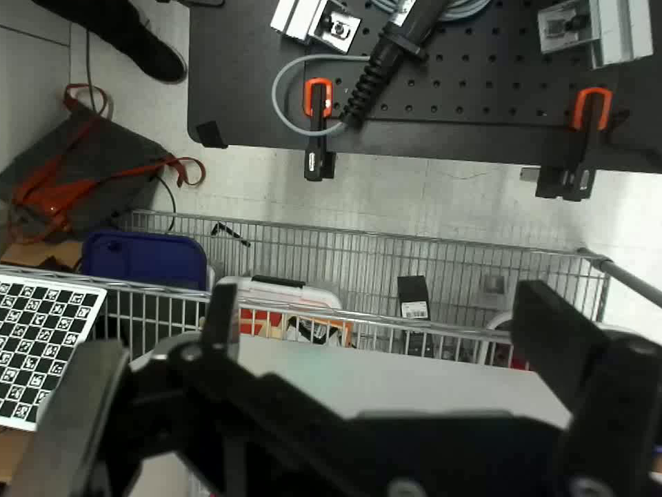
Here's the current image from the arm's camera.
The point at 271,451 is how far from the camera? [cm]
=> 8.5cm
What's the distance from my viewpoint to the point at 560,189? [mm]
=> 562mm
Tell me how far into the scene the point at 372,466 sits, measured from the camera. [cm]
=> 7.3cm
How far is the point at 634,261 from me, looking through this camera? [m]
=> 1.357m
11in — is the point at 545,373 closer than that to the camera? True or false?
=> true
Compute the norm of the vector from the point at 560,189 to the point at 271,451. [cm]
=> 54.9cm
